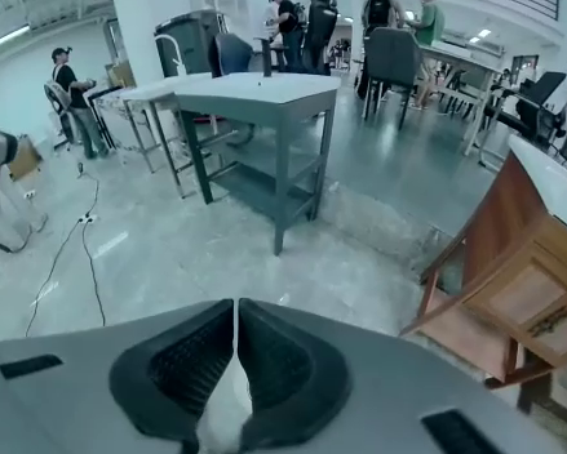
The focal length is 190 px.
From the camera's point of view, is the surface at (381, 127) or the grey table near (264, 94) farther away? Answer: The surface at (381, 127)
